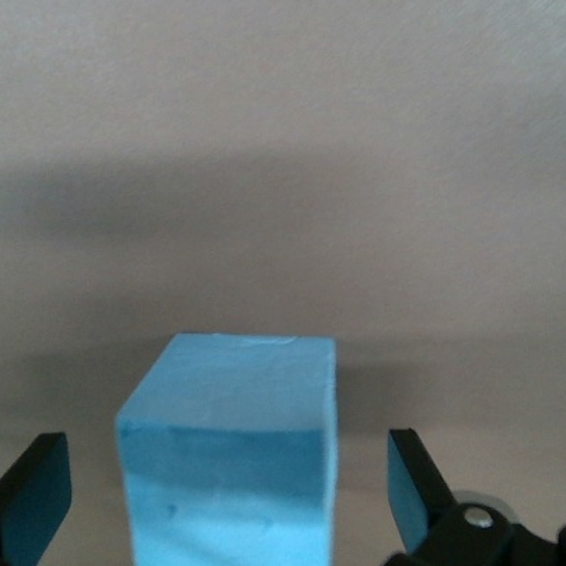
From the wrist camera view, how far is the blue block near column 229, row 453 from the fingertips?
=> 23 mm.
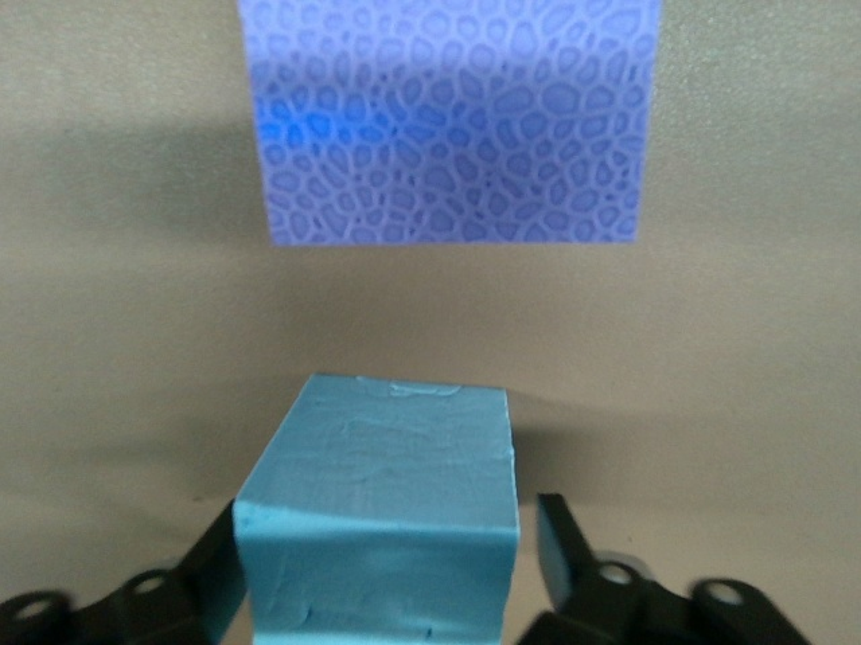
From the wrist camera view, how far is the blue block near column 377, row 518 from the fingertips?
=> 56 mm.
